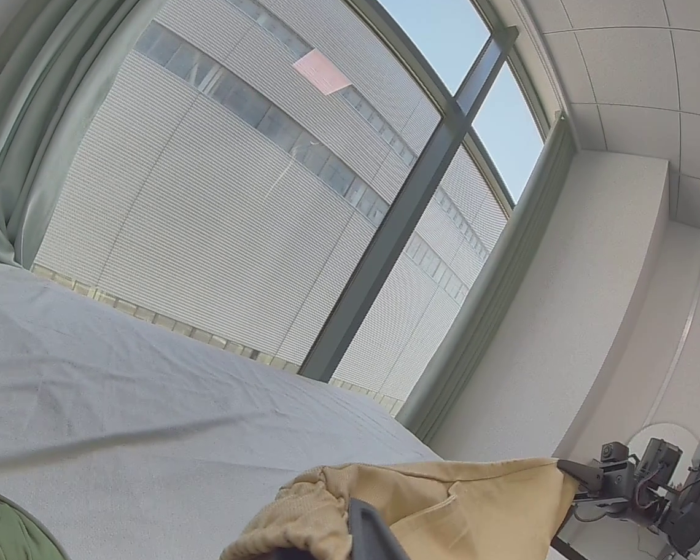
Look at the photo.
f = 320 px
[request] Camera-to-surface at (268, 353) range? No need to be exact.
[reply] Approximately 1.4 m
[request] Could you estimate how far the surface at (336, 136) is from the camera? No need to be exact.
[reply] Approximately 1.4 m
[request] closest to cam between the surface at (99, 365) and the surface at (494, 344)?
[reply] The surface at (99, 365)
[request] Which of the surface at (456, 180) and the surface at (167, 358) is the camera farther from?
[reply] The surface at (456, 180)
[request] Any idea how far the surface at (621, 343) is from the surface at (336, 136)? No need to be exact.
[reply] Approximately 2.3 m
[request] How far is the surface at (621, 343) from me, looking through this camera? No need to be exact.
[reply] Approximately 1.8 m
